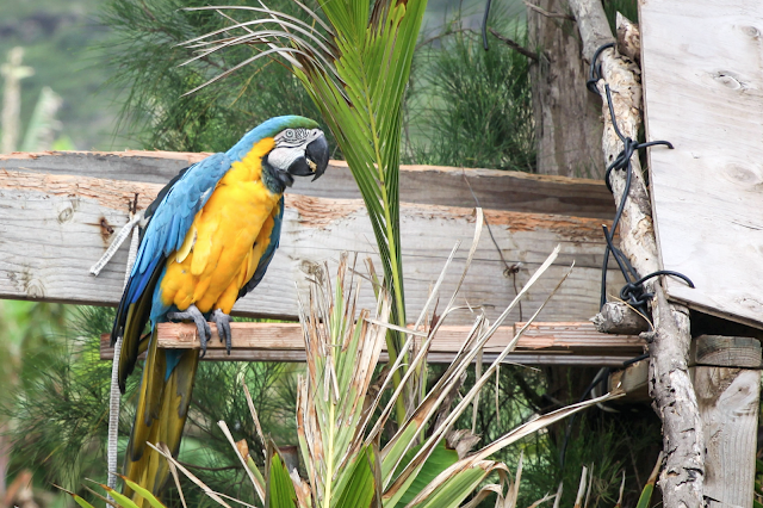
### Who's closer to the camera, the weathered wooden plank at (444, 341) or pixel (236, 404)?
Going with the weathered wooden plank at (444, 341).

### Which one is closer to the lens, the blue and gold macaw or the split wooden log at (619, 320), in this image?
Should be the split wooden log.

### For this image, determine the depth of pixel (688, 128). [metres]
Looks like 1.86 metres.

### What depth does the camera see pixel (246, 234) at, in metres?
It's 2.03 metres away.

### Depth estimate for pixel (681, 94), please. [metres]
That's 1.89 metres.

